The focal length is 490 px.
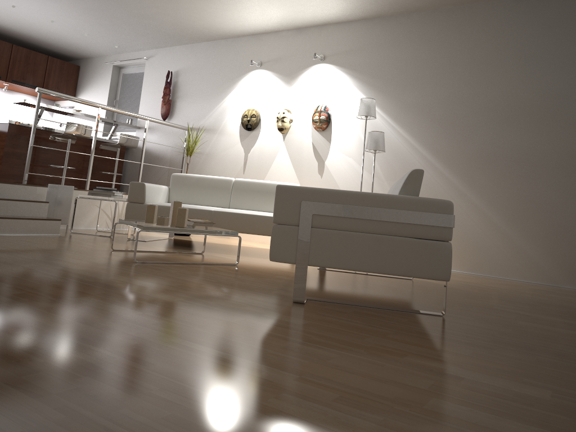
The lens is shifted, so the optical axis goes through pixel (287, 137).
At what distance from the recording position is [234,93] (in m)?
6.88

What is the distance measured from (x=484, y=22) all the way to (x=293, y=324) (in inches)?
167

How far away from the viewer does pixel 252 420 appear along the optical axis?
3.49 feet

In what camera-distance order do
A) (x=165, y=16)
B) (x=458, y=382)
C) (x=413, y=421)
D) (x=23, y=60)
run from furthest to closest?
(x=23, y=60)
(x=165, y=16)
(x=458, y=382)
(x=413, y=421)

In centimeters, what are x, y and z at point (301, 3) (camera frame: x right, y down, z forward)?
(16, -154, 567)

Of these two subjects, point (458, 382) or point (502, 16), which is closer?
point (458, 382)

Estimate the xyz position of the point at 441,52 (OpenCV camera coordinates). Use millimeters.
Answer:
(1673, -926, 5357)

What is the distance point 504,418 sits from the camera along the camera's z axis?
1207mm

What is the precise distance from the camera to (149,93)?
25.8 feet

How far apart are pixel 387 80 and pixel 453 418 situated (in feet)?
15.5

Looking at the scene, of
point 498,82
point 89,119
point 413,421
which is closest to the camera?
point 413,421

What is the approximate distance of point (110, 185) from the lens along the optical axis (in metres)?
7.59

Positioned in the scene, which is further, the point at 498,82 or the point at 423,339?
the point at 498,82

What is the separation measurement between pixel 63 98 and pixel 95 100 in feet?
10.3

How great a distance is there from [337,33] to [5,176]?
4.58m

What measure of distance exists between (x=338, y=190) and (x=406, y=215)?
0.36 metres

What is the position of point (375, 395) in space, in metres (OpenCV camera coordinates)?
(0.23, 0.67, 1.28)

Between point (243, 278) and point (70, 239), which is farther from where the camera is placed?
point (70, 239)

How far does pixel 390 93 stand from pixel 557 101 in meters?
1.68

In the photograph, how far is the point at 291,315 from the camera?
2141 millimetres

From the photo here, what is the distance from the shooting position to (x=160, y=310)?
200 cm

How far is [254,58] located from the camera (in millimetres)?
6790

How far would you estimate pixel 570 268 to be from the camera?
437 cm
